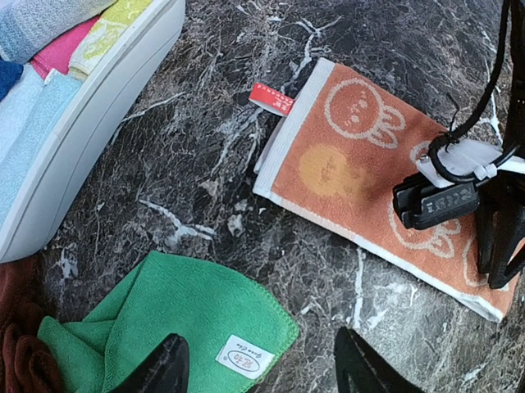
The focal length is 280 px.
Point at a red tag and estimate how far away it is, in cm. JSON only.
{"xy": [268, 98], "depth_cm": 23.1}
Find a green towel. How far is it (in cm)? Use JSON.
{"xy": [201, 300], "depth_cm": 19.1}
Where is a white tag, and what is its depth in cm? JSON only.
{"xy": [239, 355], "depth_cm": 18.0}
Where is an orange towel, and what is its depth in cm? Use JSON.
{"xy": [349, 142], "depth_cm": 20.5}
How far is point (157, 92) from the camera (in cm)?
24.6
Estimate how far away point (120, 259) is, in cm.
20.8
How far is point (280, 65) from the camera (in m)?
0.245
